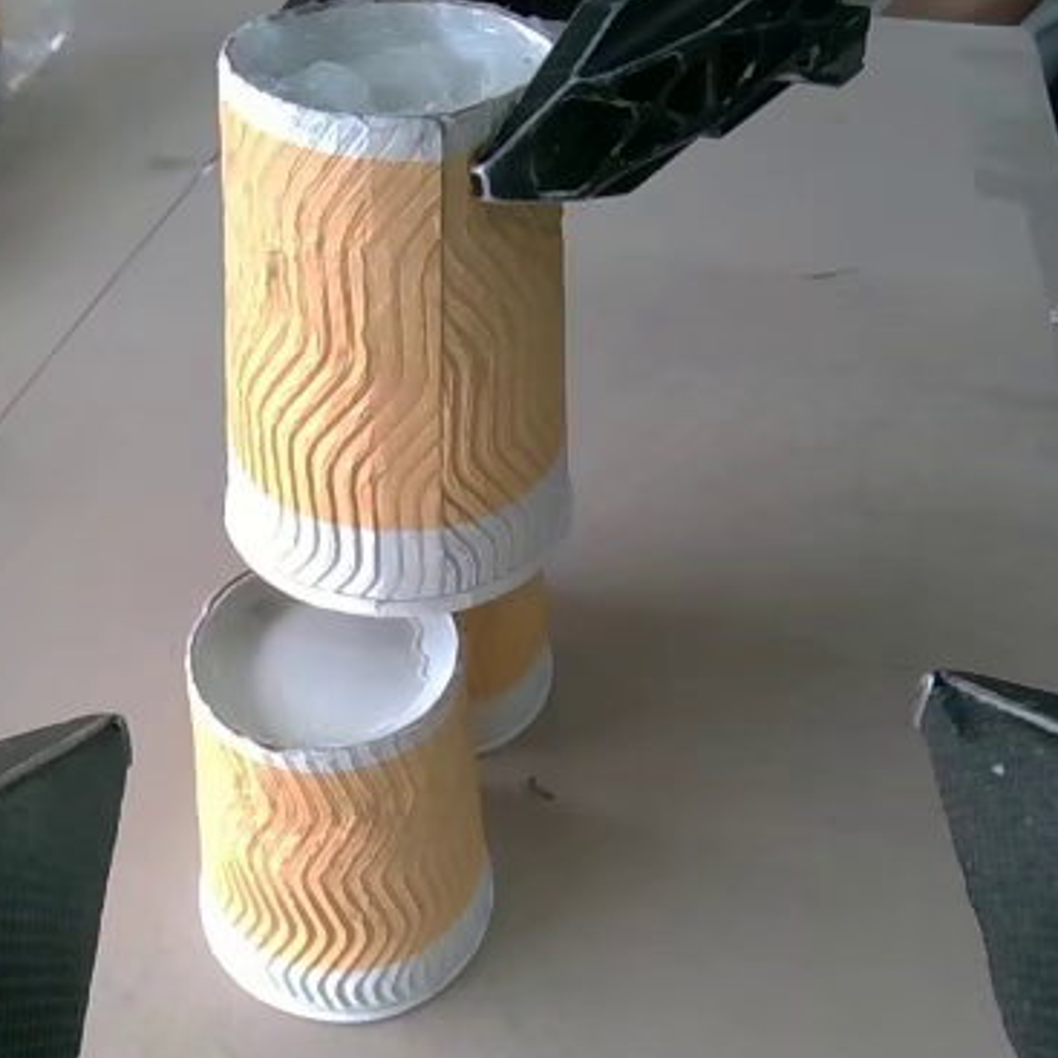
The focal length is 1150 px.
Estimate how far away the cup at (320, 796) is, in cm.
22.5
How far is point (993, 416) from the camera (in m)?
0.38
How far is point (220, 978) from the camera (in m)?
0.25
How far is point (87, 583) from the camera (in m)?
0.33
